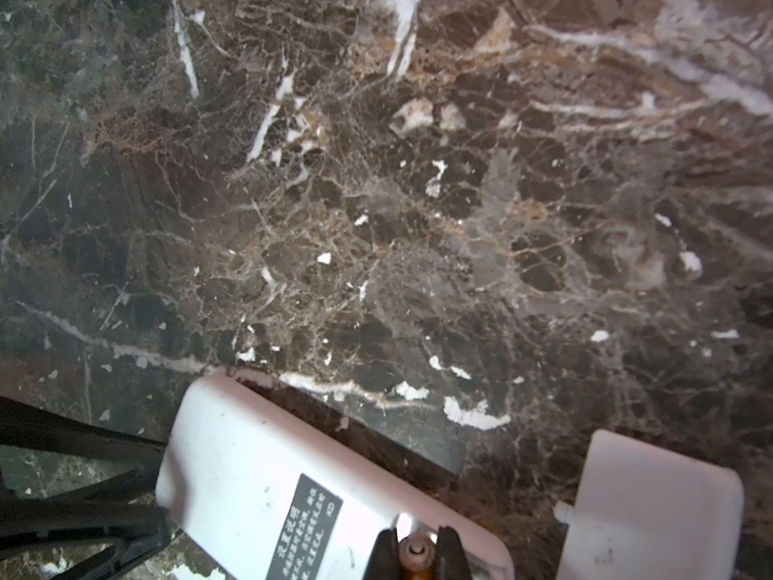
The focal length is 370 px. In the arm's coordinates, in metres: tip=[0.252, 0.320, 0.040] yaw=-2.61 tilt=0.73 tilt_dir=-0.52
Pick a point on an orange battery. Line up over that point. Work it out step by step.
Orange battery: at (414, 553)
Spot straight below the gripper: (441, 519)
Gap right in the image ≈ 0.005 m (as if seen from straight overhead; perspective puts the point's pixel left of the landing spot)
Gap up in the image ≈ 0.003 m
Image right, in the arm's axes = (cos(yaw), sin(yaw)) = (cos(-2.61), sin(-2.61)) = (-0.862, -0.507)
Image up, in the arm's axes = (-sin(yaw), cos(yaw)) = (0.507, -0.862)
Move = gap right × image right + gap up × image up = 0.005 × (-0.862, -0.507) + 0.003 × (0.507, -0.862) = (-0.003, -0.005) m
Target = tip + move = (0.252, 0.320) + (-0.003, -0.005) = (0.249, 0.315) m
Distance to move = √((-0.003)² + (-0.005)²) = 0.006 m
Lined up before moving (within 0.02 m)? 0.006 < 0.02, so yes
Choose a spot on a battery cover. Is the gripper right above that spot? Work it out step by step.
Battery cover: at (646, 539)
Spot straight below the gripper: (441, 519)
Gap right in the image ≈ 0.056 m
Gap up in the image ≈ 0.003 m
Image right, in the arm's axes = (cos(yaw), sin(yaw)) = (cos(-2.61), sin(-2.61)) = (-0.862, -0.507)
Image up, in the arm's axes = (-sin(yaw), cos(yaw)) = (0.507, -0.862)
Move = gap right × image right + gap up × image up = 0.056 × (-0.862, -0.507) + 0.003 × (0.507, -0.862) = (-0.047, -0.031) m
Target = tip + move = (0.252, 0.320) + (-0.047, -0.031) = (0.205, 0.289) m
Distance to move = √((-0.047)² + (-0.031)²) = 0.056 m
Lined up (within 0.02 m)? 0.056 ≥ 0.02, so no
